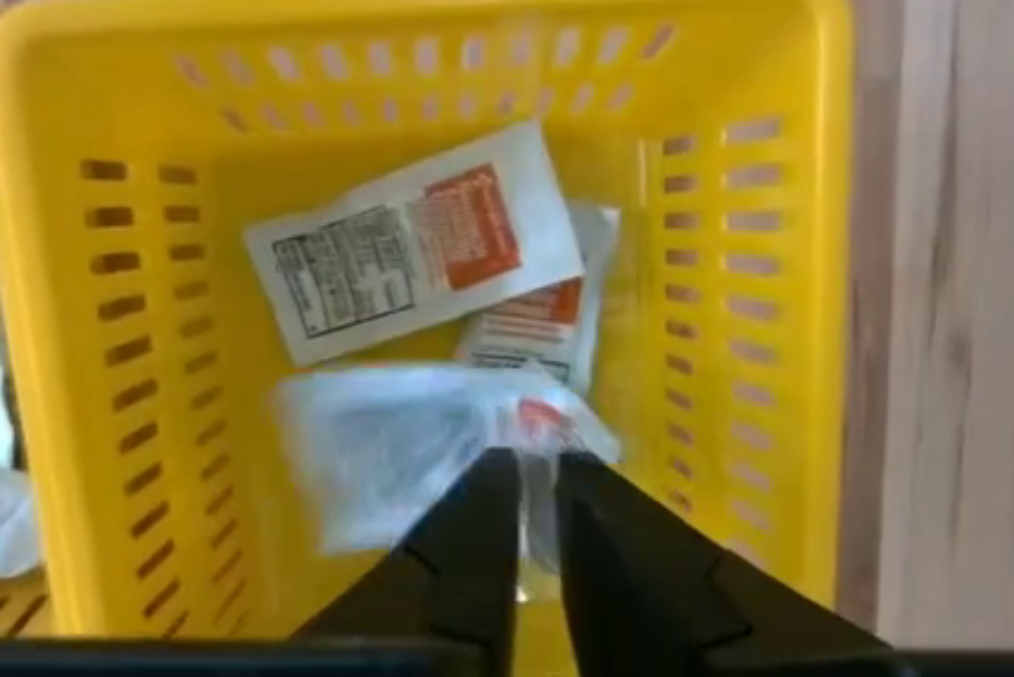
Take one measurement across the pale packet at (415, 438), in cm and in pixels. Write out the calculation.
Actual size ≈ 6.2 cm
Edge pixels: (295, 476), (570, 391)
Apparent size = √((570 − 295)² + (476 − 391)²) = 288 px
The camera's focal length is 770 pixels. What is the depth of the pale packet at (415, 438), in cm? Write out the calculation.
Depth = focal length × actual size ÷ apparent size = 770 × 6.2 ÷ 288 = 16.6 cm
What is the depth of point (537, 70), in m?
0.12
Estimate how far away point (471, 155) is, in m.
0.15
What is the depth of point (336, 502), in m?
0.17
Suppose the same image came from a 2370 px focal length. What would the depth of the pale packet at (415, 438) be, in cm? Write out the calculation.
Depth = focal length × actual size ÷ apparent size = 2370 × 6.2 ÷ 288 = 51.0 cm
